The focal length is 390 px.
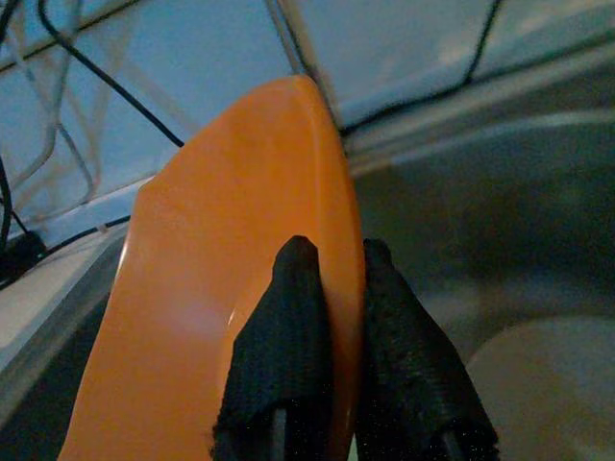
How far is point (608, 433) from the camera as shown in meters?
0.240

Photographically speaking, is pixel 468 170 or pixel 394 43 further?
pixel 394 43

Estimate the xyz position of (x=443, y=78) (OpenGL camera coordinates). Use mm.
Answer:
(136, 150, -381)

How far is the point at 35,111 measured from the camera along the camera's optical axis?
1.326 ft

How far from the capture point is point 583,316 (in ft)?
1.005

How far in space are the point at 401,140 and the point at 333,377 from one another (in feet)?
1.044

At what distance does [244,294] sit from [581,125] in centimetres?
26.4

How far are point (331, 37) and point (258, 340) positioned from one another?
1.219 feet

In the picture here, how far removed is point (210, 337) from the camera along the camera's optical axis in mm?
213

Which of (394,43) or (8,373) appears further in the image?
(394,43)

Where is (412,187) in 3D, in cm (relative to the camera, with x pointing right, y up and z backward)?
(9.3, 3.6, -34.1)

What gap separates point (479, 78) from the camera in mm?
373

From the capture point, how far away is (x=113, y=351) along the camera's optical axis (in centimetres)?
21.3

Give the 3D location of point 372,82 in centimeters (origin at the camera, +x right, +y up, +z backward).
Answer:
(6.7, 15.0, -39.3)

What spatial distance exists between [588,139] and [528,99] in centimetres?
6.6

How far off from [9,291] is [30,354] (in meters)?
0.182

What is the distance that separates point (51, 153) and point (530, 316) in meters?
0.526

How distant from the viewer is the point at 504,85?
0.353 m

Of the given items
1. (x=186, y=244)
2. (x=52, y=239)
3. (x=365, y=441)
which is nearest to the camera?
(x=365, y=441)

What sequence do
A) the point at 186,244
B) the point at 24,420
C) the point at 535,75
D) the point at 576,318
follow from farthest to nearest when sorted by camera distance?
the point at 535,75 → the point at 576,318 → the point at 24,420 → the point at 186,244

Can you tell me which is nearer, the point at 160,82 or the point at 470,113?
the point at 470,113

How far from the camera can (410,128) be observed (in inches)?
14.35

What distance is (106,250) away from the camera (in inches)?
16.18
